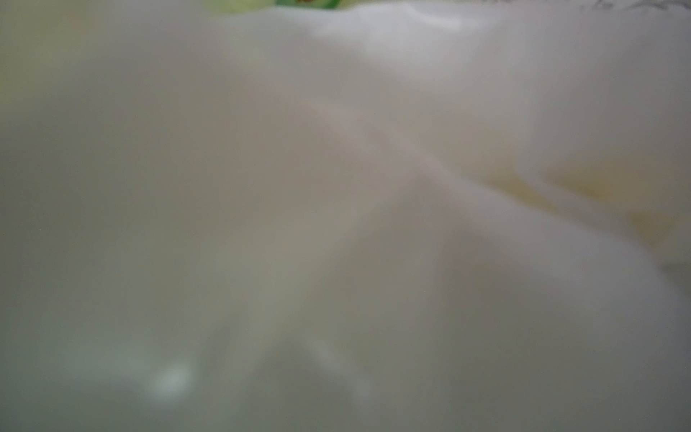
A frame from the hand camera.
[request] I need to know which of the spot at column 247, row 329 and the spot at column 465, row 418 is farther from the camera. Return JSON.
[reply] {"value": "spot at column 247, row 329"}
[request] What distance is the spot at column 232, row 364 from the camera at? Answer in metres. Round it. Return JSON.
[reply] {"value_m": 0.08}
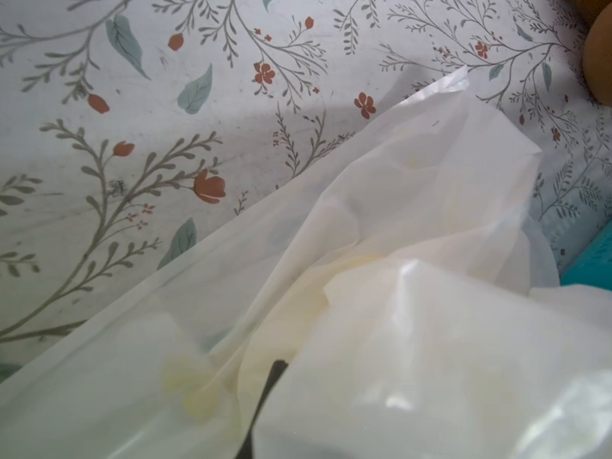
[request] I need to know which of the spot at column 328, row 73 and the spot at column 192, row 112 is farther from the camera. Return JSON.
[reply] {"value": "spot at column 328, row 73"}
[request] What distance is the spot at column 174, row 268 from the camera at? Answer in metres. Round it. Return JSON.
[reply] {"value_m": 0.12}
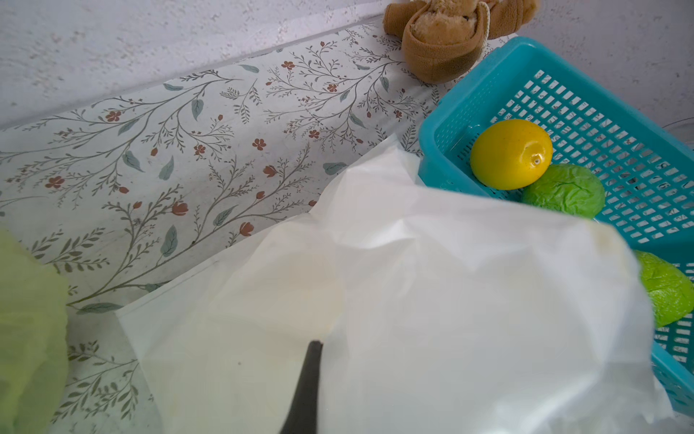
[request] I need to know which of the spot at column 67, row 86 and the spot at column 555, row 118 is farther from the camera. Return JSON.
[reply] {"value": "spot at column 555, row 118"}
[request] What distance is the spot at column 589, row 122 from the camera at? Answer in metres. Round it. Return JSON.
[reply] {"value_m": 0.31}
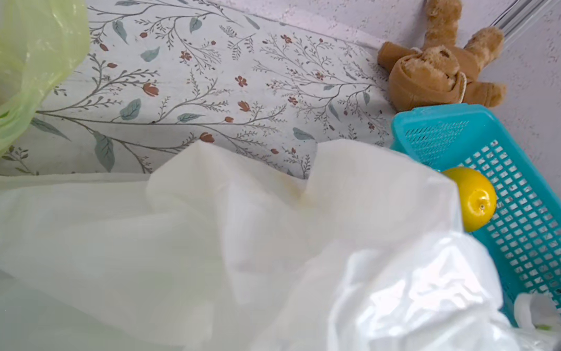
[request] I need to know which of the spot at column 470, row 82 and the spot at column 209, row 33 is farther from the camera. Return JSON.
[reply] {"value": "spot at column 470, row 82"}
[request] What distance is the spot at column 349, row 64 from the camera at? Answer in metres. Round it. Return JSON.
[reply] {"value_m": 0.58}
